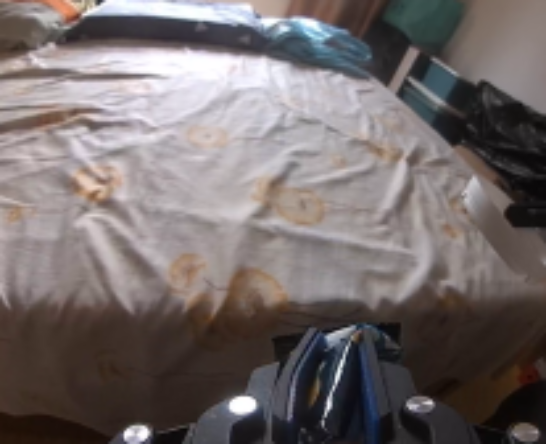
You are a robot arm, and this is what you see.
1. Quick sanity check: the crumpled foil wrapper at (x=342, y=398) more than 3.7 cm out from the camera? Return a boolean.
true
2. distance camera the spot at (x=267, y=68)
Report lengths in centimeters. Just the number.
87.9
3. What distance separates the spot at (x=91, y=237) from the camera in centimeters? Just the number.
30.3
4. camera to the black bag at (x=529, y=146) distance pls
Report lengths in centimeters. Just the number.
118.2
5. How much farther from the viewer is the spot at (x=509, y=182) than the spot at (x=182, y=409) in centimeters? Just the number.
94.1
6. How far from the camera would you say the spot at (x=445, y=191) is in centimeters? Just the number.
57.2
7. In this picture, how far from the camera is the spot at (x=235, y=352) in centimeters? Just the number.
29.6
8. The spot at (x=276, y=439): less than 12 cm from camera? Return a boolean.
true
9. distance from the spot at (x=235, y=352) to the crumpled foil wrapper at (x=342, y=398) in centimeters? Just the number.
22.6
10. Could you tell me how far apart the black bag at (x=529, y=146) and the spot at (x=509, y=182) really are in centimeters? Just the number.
19.8
